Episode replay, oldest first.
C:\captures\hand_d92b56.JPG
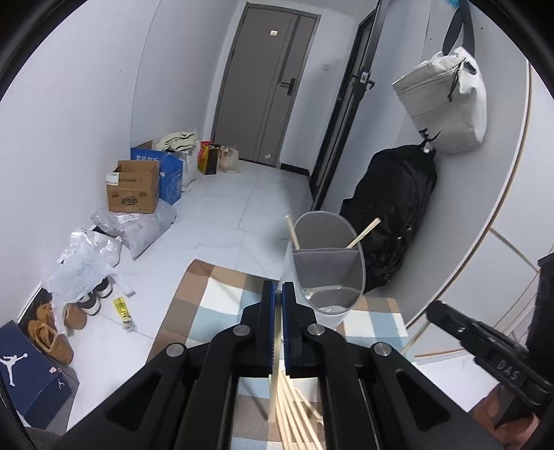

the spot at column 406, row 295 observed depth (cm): 49
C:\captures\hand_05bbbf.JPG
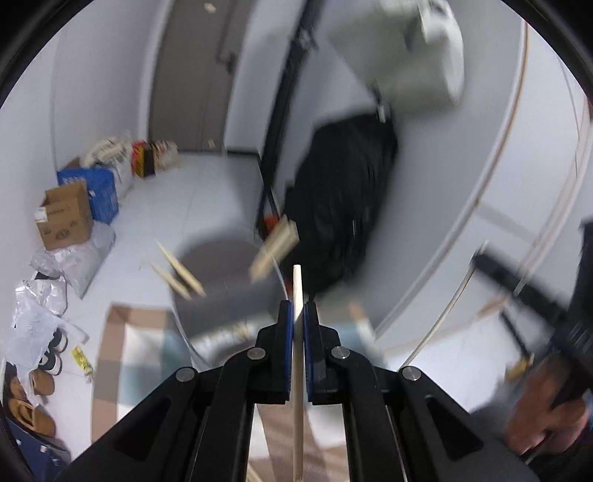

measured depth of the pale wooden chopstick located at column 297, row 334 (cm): 11
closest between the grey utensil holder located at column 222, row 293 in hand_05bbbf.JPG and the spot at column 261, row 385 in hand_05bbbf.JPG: spot at column 261, row 385 in hand_05bbbf.JPG
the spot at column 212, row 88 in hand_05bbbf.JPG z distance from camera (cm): 169
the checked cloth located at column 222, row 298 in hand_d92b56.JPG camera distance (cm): 33
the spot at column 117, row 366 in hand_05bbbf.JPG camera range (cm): 21
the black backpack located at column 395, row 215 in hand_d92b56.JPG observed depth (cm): 44
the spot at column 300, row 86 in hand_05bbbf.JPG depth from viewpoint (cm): 102
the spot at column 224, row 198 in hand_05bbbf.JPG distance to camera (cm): 146
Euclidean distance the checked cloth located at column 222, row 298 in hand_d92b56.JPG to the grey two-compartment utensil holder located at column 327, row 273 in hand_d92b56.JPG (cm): 17
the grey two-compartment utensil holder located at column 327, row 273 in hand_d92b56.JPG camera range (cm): 29
